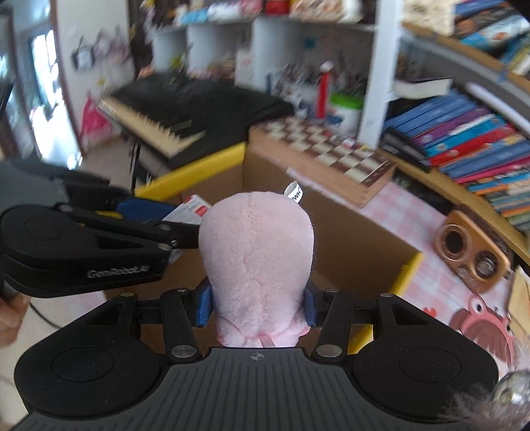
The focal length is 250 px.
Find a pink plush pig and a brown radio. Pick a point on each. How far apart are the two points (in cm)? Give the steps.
Pink plush pig: at (256, 238), depth ≈ 11.6 cm
Brown radio: at (459, 244), depth ≈ 27.6 cm
Gap in the image plane ≈ 30.5 cm
Depth gap = 27.6 - 11.6 = 16.0 cm
Straight-line distance = sqrt(gap in the image plane^2 + depth gap^2) = sqrt(30.5^2 + 16.0^2) = 34.4 cm
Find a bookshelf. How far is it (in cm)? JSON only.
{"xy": [435, 180], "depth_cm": 41.1}
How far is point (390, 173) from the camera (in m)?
0.431
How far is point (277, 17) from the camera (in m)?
0.499
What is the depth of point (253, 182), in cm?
31.5
